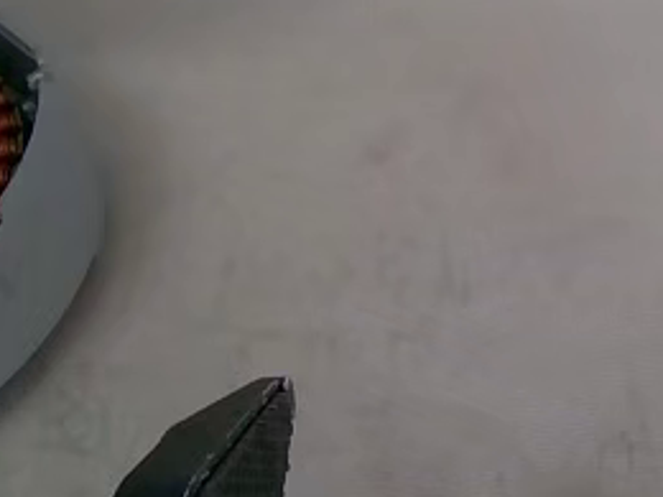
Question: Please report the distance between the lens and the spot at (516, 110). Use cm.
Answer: 17.9

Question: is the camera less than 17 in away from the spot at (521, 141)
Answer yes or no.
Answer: yes

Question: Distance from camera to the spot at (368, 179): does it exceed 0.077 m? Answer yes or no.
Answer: yes

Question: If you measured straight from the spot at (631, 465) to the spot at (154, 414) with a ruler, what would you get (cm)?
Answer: 7.0

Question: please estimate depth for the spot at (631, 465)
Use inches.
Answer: 5.3

